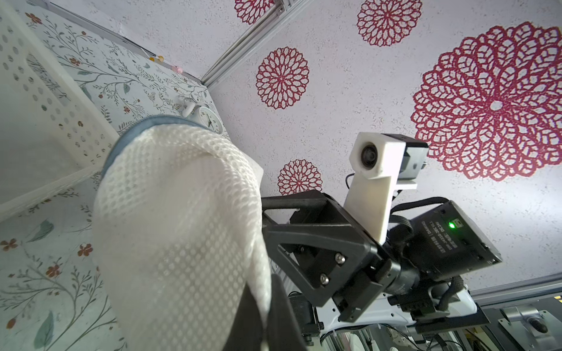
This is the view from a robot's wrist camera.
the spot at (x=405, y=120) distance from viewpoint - 60.5cm
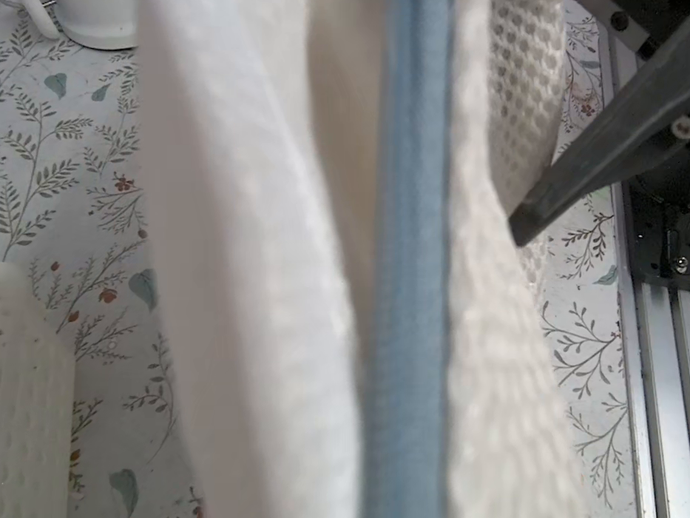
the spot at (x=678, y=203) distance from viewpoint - 37.8cm
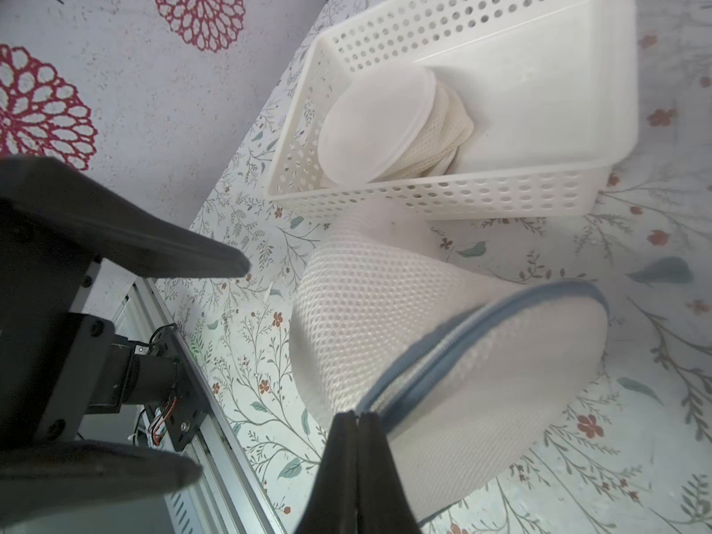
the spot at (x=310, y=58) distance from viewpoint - 41.5cm
